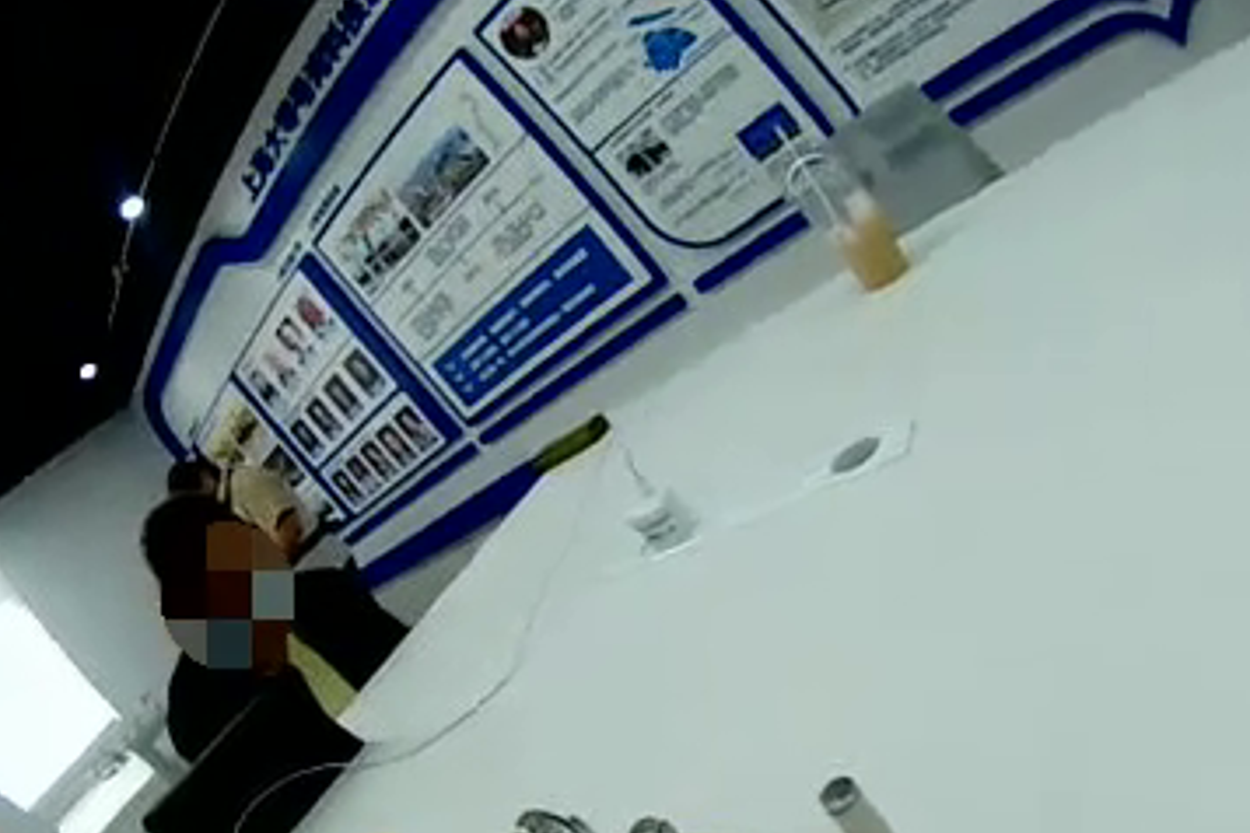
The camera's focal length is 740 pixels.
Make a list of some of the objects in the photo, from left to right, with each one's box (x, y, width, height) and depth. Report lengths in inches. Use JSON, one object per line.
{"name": "blue white poster board", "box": [203, 270, 249, 244], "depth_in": 141.6}
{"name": "blue white poster board", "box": [315, 60, 336, 356], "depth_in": 104.2}

